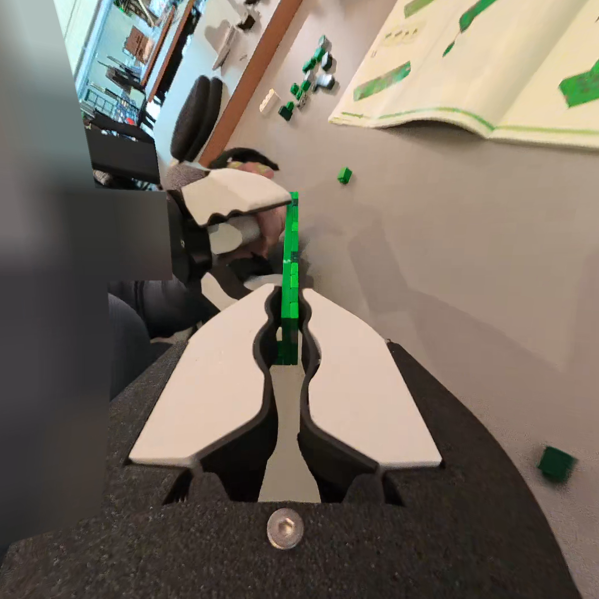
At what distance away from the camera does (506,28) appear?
0.618 ft

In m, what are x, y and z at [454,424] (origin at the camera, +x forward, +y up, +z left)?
(0.071, -0.029, -0.035)

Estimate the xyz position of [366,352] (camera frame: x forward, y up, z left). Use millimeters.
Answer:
(91, -16, -19)

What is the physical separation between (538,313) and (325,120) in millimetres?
293

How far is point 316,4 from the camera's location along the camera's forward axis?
1.555 ft

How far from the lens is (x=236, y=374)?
0.082 m

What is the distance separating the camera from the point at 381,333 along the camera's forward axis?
7.97 inches

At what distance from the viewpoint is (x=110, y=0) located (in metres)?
4.300

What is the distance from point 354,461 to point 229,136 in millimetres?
639

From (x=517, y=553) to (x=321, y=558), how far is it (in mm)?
32

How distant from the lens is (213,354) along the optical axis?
0.088 m

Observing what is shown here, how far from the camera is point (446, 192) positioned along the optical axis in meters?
0.203

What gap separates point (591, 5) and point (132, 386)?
0.903ft

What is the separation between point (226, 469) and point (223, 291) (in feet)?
0.548

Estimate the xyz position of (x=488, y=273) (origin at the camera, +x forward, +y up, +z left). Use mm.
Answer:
(167, 12, -97)

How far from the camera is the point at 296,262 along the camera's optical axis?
13.8cm

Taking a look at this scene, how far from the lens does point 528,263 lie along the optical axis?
15.4cm

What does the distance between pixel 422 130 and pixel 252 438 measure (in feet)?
0.810
